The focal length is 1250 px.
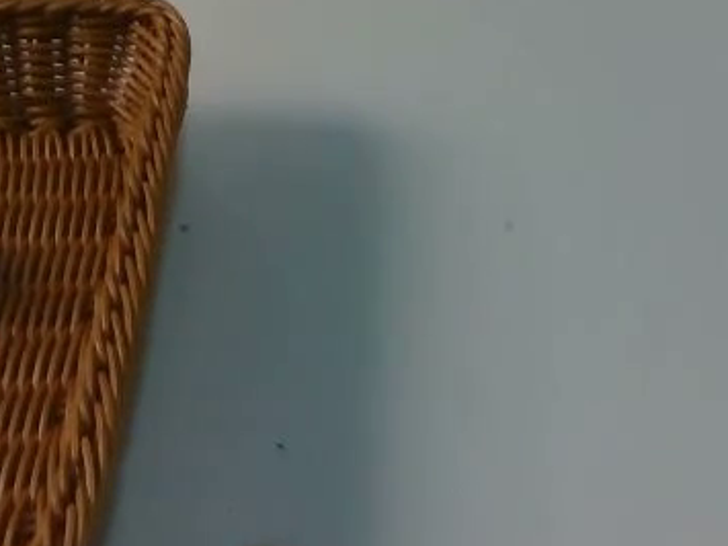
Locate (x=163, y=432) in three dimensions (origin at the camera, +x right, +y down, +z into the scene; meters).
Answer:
(-0.075, 0.060, 0.466)

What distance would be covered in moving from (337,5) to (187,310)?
209 millimetres

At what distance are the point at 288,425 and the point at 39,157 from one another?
6.92 inches

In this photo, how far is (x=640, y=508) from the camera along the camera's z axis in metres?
0.441

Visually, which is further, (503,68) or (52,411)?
(503,68)

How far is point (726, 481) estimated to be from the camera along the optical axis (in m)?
0.448

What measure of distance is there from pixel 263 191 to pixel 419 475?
0.161m

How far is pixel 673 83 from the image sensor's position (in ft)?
1.944

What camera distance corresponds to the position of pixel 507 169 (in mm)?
557

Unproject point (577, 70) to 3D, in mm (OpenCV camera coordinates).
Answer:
(102, -96, 601)

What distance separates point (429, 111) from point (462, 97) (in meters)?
0.018

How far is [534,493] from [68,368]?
0.588ft

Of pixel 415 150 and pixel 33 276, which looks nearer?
pixel 33 276

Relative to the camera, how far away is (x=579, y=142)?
1.862 ft

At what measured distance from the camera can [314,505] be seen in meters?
0.444

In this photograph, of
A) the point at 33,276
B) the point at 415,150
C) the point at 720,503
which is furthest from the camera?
the point at 415,150

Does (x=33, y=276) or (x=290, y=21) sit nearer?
(x=33, y=276)

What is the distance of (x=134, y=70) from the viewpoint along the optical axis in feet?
1.761

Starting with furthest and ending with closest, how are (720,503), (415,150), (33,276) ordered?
(415,150)
(33,276)
(720,503)

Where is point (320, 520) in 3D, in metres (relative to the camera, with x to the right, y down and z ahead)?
(-0.015, 0.088, 0.440)

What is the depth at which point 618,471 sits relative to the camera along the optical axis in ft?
1.482

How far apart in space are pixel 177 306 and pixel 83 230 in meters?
0.052

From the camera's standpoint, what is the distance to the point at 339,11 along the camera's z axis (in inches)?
25.04
